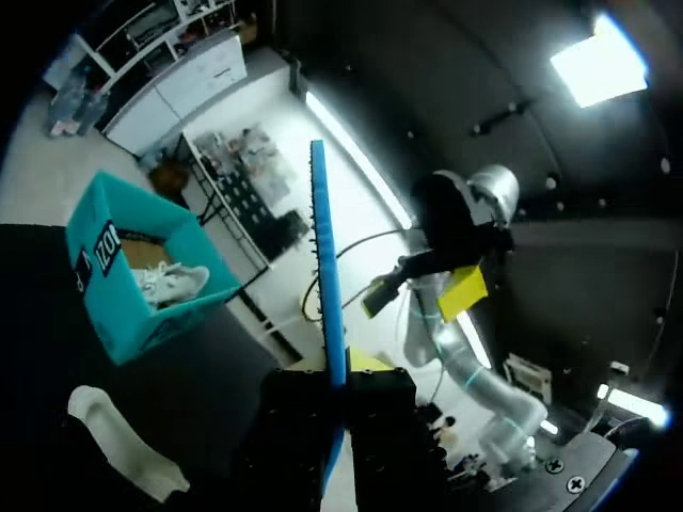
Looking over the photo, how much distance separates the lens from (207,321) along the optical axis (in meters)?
0.575

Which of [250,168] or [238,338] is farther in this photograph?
[250,168]

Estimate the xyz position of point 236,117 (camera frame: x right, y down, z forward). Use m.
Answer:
(-1.667, -2.271, 2.713)

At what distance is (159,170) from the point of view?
6.607 feet

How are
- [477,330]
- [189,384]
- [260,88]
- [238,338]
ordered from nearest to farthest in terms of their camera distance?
[189,384] → [238,338] → [260,88] → [477,330]

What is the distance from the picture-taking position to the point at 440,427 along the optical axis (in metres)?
2.820

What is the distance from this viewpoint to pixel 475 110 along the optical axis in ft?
5.284

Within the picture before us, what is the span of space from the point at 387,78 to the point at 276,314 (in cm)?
359.8

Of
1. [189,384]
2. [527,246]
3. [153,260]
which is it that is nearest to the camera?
[189,384]

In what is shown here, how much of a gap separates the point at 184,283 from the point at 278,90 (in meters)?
3.709

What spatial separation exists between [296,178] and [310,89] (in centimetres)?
143.6

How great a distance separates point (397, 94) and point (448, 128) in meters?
0.851

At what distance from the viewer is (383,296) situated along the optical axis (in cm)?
22.9

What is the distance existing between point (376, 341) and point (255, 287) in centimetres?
196.8

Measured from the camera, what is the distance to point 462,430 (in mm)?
3637

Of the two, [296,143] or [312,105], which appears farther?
[296,143]

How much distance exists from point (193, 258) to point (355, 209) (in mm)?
2763

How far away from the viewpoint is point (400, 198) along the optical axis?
2747 millimetres

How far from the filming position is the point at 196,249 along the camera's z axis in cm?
57.0

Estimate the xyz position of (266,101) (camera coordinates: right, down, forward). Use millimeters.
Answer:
(-1245, -2618, 2832)

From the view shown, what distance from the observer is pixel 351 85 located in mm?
2737

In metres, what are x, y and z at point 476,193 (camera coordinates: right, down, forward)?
(0.178, -0.092, 0.252)
